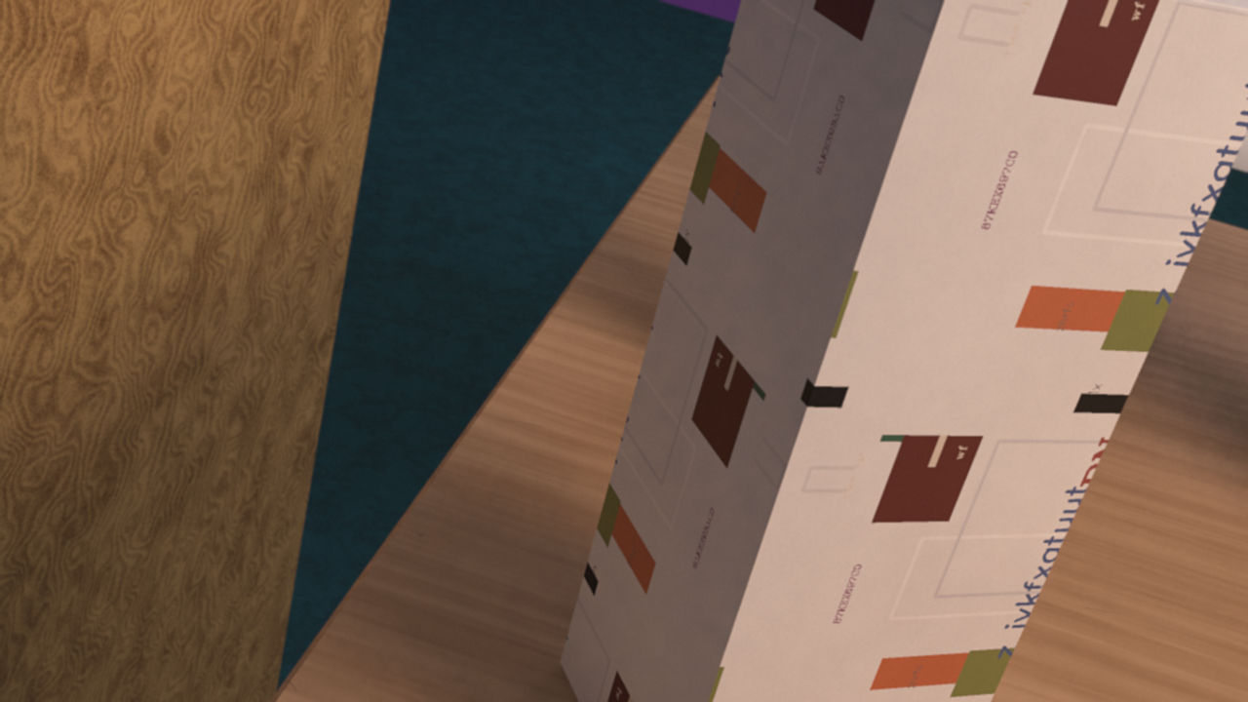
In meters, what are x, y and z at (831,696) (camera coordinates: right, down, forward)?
(0.044, 0.073, 0.304)

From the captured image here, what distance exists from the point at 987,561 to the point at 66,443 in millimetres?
532

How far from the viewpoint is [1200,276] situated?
0.780m

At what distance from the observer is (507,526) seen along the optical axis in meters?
0.412

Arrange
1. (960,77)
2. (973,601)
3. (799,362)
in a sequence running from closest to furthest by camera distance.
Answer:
(960,77) → (799,362) → (973,601)

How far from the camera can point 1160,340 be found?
67.6cm

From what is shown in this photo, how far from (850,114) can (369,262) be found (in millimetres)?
2301

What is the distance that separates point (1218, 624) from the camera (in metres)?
0.457

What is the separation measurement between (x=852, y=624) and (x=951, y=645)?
0.095ft

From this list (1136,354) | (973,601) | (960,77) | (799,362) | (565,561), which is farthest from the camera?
(565,561)

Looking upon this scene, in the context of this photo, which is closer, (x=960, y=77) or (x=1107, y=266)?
(x=960, y=77)

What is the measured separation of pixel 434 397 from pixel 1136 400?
161.2cm

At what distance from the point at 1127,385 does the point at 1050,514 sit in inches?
1.26

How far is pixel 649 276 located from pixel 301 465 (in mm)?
569

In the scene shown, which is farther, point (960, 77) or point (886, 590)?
point (886, 590)

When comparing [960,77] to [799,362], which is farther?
[799,362]

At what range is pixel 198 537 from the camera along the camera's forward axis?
0.921 metres

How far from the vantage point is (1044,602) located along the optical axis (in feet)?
1.459

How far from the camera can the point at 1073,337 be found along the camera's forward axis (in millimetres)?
275

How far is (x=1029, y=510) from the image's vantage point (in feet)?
0.971

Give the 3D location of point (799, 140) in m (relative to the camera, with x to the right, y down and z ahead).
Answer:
(0.033, -0.039, 0.266)

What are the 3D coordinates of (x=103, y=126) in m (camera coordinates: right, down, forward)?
(-0.233, -0.101, 0.640)

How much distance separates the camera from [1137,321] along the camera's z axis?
0.916 feet
